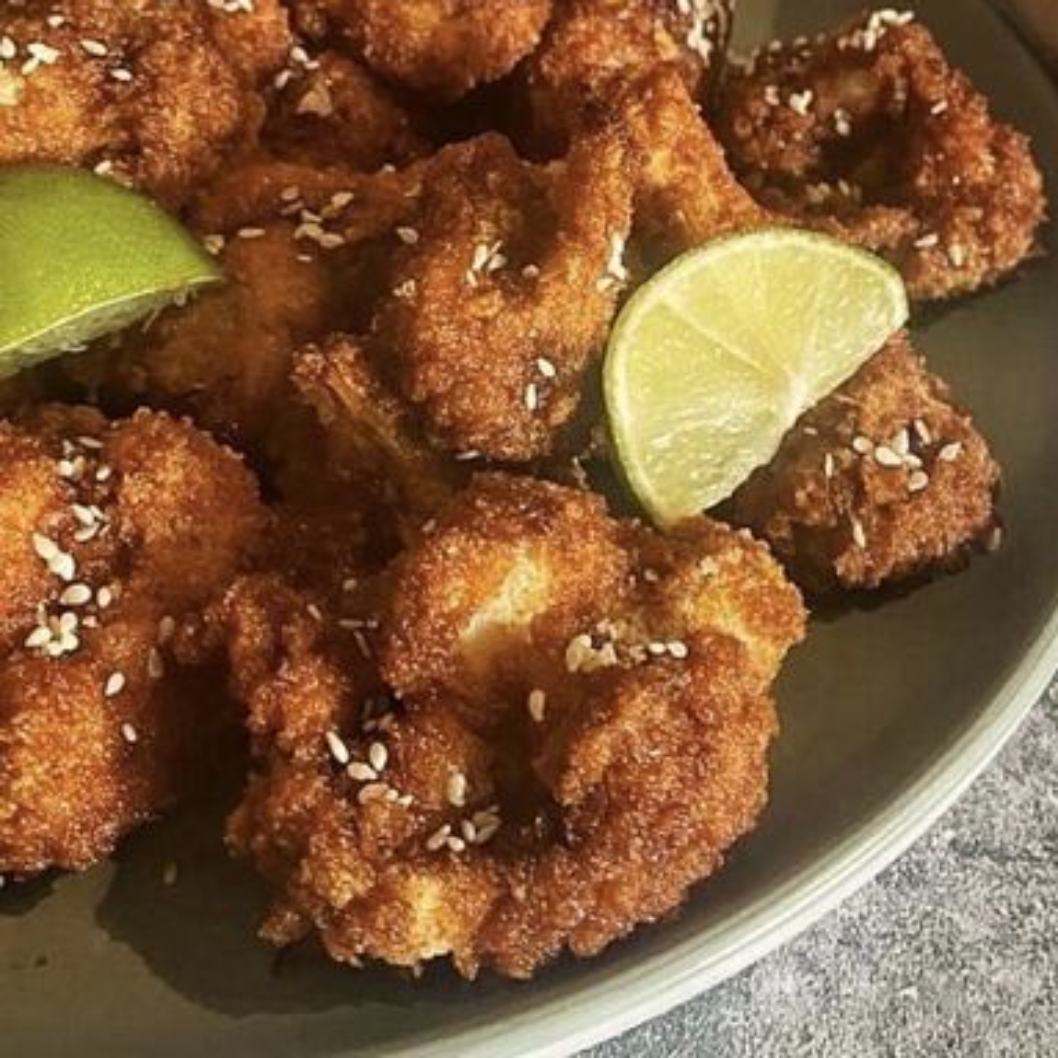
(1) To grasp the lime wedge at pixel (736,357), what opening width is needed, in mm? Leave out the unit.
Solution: 29
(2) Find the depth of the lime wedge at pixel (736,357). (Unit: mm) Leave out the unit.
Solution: 418
